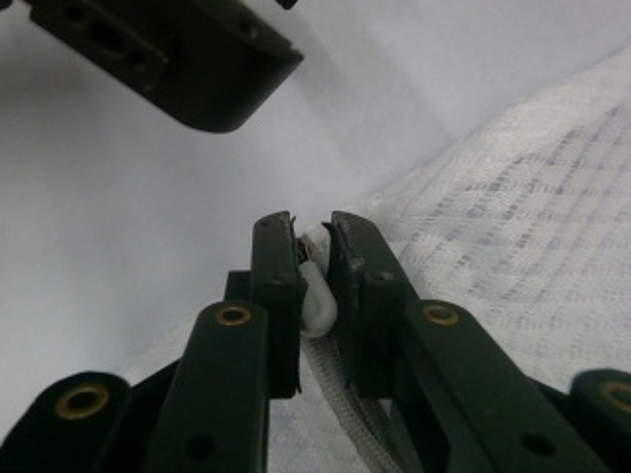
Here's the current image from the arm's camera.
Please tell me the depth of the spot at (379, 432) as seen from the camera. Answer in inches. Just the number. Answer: 3.3
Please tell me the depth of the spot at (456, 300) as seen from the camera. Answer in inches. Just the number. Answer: 3.9
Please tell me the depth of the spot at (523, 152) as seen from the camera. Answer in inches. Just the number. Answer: 4.4
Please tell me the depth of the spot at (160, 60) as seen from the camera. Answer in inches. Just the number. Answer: 2.6
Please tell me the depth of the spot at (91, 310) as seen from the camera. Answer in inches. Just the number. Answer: 4.9
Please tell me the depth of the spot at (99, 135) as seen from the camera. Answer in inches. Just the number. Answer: 5.9
